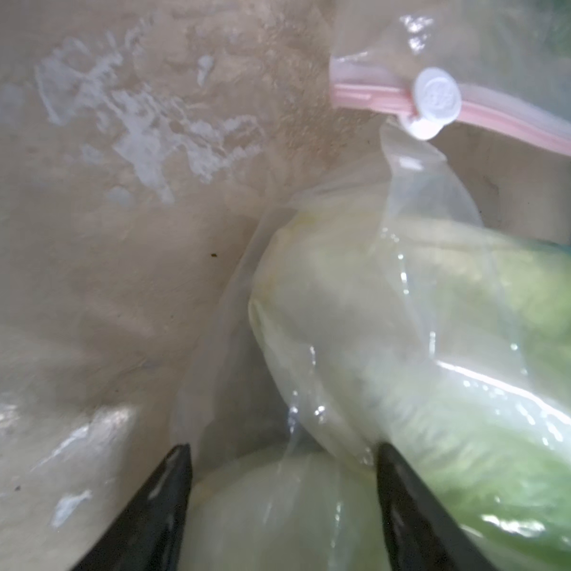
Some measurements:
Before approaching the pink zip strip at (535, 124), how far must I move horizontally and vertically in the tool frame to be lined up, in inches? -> 3.2 in right, 3.3 in up.
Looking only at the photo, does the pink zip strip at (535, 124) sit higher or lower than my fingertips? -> Higher.
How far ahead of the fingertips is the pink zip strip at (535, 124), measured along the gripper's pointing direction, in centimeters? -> 4.9 cm.
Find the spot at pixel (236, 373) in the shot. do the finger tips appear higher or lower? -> Lower.
